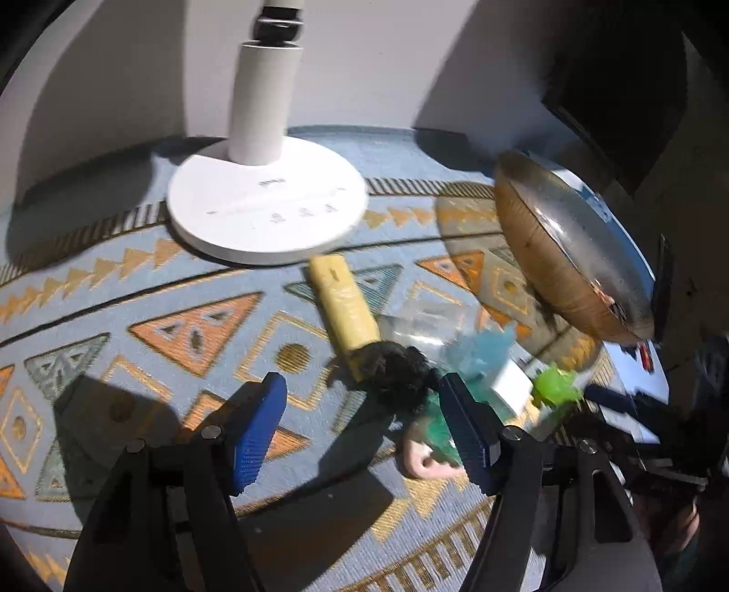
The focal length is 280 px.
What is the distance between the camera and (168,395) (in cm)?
10.9

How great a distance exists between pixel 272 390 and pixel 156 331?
8.6 cm

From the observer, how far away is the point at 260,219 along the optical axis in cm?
16.4

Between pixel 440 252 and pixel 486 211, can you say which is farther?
pixel 486 211

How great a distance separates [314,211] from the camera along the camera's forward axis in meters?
0.181

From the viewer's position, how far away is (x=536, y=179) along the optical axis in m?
0.304

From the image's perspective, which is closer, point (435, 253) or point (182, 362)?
point (182, 362)

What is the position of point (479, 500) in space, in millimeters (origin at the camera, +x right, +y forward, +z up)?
(68, 122, -114)

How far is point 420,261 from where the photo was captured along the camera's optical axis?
8.27 inches

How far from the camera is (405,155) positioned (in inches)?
12.01

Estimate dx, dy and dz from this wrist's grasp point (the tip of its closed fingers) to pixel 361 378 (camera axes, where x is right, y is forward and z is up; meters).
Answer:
(0.000, 0.010, -0.003)

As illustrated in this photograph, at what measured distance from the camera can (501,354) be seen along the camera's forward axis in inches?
5.96

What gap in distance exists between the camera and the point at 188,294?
14.0 cm

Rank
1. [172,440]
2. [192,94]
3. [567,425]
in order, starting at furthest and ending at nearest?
[192,94], [567,425], [172,440]

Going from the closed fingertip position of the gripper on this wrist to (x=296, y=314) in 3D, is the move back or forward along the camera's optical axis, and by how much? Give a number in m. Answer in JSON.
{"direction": "forward", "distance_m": 0.025}

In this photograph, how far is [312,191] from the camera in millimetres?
192

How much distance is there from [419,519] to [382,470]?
3.6cm

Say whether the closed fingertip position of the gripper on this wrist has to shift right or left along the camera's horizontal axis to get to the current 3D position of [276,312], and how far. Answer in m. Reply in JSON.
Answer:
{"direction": "left", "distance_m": 0.047}

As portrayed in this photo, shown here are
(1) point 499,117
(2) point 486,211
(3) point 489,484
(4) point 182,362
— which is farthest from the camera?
(1) point 499,117

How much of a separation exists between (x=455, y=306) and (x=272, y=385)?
14.4cm

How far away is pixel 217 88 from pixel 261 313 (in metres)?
0.217

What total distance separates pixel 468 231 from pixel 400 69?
0.198 m

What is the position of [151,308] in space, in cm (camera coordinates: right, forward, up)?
(-12.0, 12.7, -0.2)

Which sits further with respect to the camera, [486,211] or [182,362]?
[486,211]

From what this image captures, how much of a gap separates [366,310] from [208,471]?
118 millimetres

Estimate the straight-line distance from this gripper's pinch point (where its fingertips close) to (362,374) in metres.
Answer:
0.007

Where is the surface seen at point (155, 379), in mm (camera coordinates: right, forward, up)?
(-104, 110, -38)
